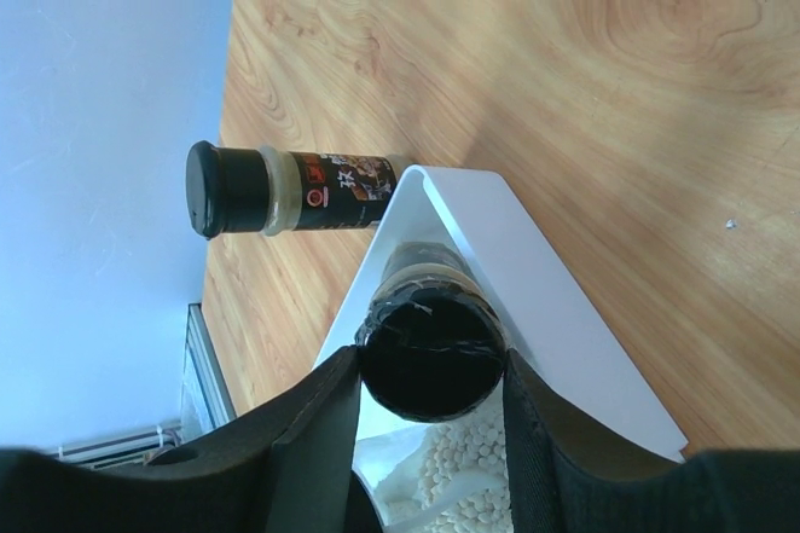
**Sideways adjustment for the black-lidded jar at column 265, row 190? In millimeters, please. Roughly is fine.**
Left 73 mm.

**How much do the fingers need to go left or right to get in line with the white tray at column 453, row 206? In millimeters, please. Roughly is fine.**
Right 7 mm.

**What's the forward offset of the black-lidded jar at column 265, row 190 from the fingertips along the tool axis? In millimeters, please. Roughly is fine.**
About 92 mm.

**How far back from the lens is the white tray? In millimeters, please. Roughly is fine.**
About 190 mm.

